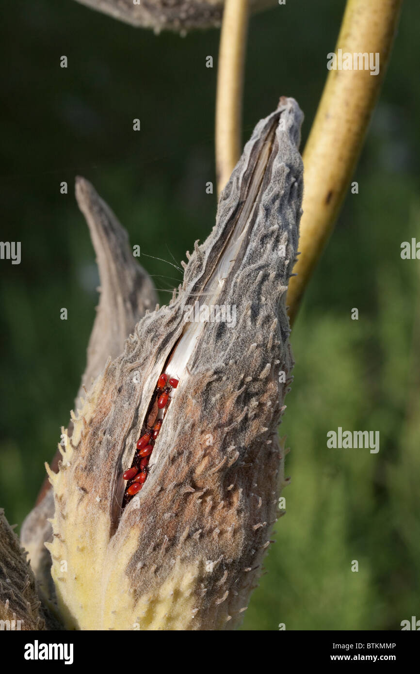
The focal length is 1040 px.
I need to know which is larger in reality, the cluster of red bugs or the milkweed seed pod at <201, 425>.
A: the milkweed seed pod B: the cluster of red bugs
A
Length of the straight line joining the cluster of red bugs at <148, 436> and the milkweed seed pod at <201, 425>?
0.5 inches.
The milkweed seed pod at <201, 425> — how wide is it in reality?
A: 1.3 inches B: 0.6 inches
A
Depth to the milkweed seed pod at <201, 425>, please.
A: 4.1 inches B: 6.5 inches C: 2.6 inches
B
